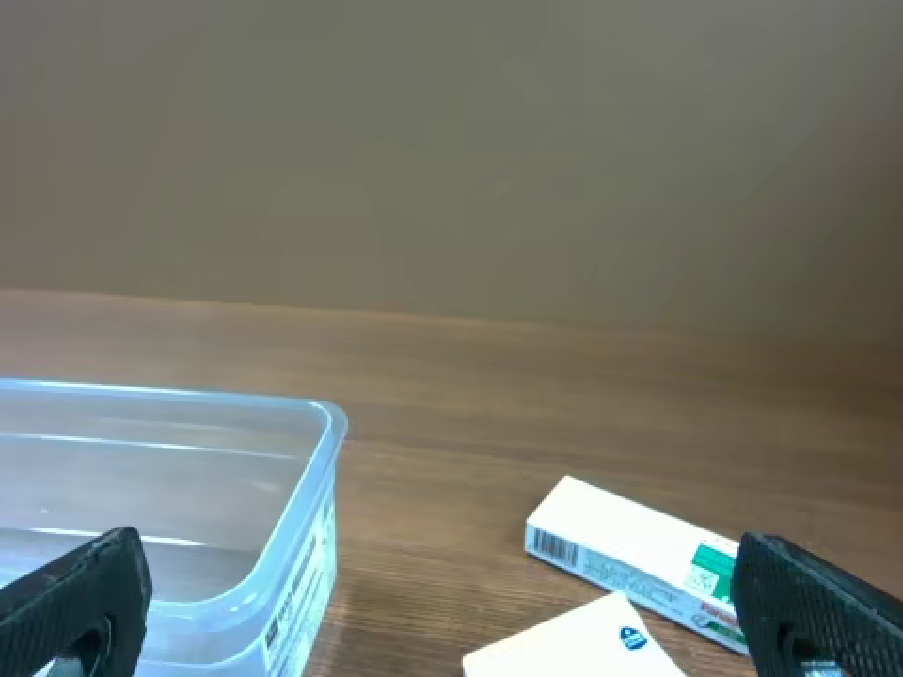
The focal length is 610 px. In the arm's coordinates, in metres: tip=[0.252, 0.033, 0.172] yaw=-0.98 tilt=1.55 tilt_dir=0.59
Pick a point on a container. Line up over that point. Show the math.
Container: at (14, 463)
Where the gripper would land: below the picture
Gap right in the picture ~ -0.242 m
Gap up in the picture ~ 0.195 m
Picture right, in the arm's axes = (cos(yaw), sin(yaw)) = (cos(-0.98), sin(-0.98)) = (0.557, -0.830)
Picture up, in the arm's axes = (-sin(yaw), cos(yaw)) = (0.830, 0.557)
Move = gap right * picture right + gap up * picture up = -0.242 * (0.557, -0.830) + 0.195 * (0.830, 0.557) = (0.027, 0.309) m
New position = tip + move = (0.252, 0.033) + (0.027, 0.309) = (0.279, 0.342) m
Distance to move = sqrt(0.027**2 + 0.309**2) = 0.310 m
Lined up before the move (within 0.02 m)? 0.310 >= 0.02, so no
